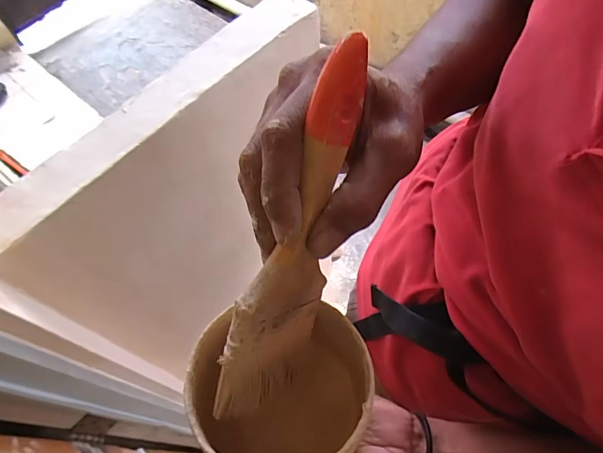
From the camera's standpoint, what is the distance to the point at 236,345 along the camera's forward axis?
0.22 meters

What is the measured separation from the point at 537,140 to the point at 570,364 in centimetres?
13.0

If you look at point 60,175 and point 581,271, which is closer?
point 581,271

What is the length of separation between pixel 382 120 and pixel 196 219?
0.61m

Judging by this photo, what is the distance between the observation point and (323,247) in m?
0.21

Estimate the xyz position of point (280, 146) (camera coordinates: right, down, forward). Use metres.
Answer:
(-0.009, -0.036, 0.194)

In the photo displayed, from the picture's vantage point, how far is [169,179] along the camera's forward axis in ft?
2.25

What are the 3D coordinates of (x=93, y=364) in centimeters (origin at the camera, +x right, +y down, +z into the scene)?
(-31.5, 20.9, 65.9)

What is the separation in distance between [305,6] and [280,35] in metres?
0.07

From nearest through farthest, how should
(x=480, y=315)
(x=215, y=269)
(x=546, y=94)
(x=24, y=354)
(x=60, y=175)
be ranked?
(x=546, y=94) → (x=480, y=315) → (x=24, y=354) → (x=60, y=175) → (x=215, y=269)

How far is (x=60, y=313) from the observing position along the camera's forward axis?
25.95 inches

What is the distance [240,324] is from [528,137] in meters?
0.19

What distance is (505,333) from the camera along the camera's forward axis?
310mm

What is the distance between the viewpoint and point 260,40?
672 mm

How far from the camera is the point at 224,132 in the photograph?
70.5cm

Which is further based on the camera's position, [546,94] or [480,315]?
[480,315]

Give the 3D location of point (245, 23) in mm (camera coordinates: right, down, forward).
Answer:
(-88, -323, 690)

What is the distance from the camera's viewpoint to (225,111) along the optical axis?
675 millimetres

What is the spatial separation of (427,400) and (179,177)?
488mm

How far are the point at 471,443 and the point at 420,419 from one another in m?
0.04

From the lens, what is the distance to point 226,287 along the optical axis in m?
0.93

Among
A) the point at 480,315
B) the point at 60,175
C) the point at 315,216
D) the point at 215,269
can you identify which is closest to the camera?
the point at 315,216

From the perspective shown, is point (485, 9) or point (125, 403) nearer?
point (485, 9)
